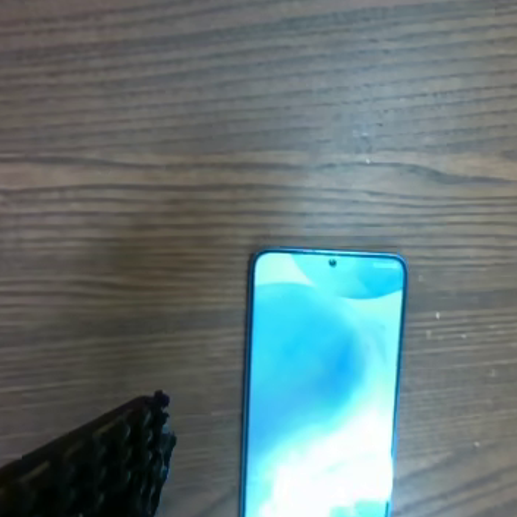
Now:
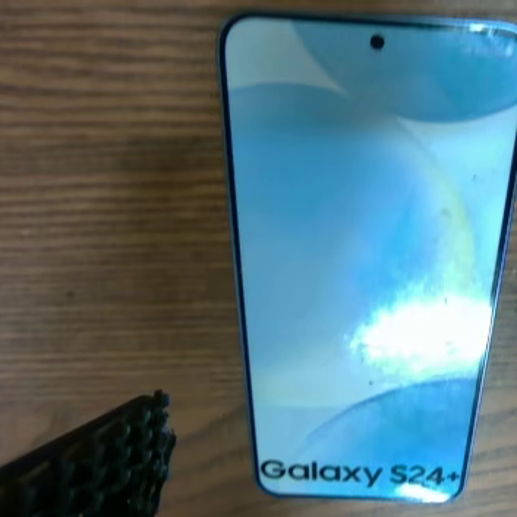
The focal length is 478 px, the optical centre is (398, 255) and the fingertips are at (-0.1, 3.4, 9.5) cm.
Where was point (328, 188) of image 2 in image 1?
[304, 335]
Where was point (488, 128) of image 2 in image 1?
[387, 301]
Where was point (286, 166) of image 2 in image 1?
[282, 324]
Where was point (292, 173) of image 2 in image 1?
[285, 328]
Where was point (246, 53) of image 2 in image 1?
[266, 268]
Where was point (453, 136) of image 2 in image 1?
[369, 305]
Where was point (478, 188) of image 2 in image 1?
[384, 332]
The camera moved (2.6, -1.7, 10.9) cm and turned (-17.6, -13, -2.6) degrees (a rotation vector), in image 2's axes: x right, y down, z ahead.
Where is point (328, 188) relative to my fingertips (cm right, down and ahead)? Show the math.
In image 1: (304, 335)
Lens distortion: small
Without the rotation = (304, 335) rotated by (17.6, 13, 2.6) degrees = (414, 184)
Disparity in x = 414 − 328 = 86 px
Pixels from centre = 414 − 398 = 16 px
Depth = (focal length × move right − pixels from centre × move ahead) ÷ disparity = (478 × 2.6 − 16 × 10.9) ÷ 86 = (1242.8 − 174.4) ÷ 86 = 1068.4 ÷ 86 = 12.4 cm
Right of the camera = (x − centre x) × depth ÷ focal length = (328 − 398) × 12.4 ÷ 478 = -1.8 cm
Down from the camera = (y − centre y) × depth ÷ focal length = (188 − 255) × 12.4 ÷ 478 = -1.7 cm
From the fingertips = (right, down, depth) − fingertips = (-1.8, -1.7, 12.4) − (-0.1, 3.4, 9.5) = (-1.7, -5.1, 2.9) cm
Between the fingers? no
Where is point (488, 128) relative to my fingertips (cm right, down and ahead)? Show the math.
In image 1: (387, 301)
Lens distortion: small
Without the rotation = (387, 301) rotated by (17.6, 13, 2.6) degrees = (500, 153)
Disparity in y = 153 − 128 = 25 px
Pixels from centre = 153 − 255 = -102 px
Depth = (focal length × move down − pixels from centre × move ahead) ÷ disparity = (478 × (-1.7) − (-102) × 10.9) ÷ 25 = (-812.6 − (-1111.8)) ÷ 25 = 299.2 ÷ 25 = 12.0 cm
Right of the camera = (x − centre x) × depth ÷ focal length = (488 − 398) × 12.0 ÷ 478 = 2.3 cm
Down from the camera = (y − centre y) × depth ÷ focal length = (128 − 255) × 12.0 ÷ 478 = -3.2 cm
From the fingertips = (right, down, depth) − fingertips = (2.3, -3.2, 12.0) − (-0.1, 3.4, 9.5) = (2.4, -6.6, 2.5) cm
Between the fingers? no
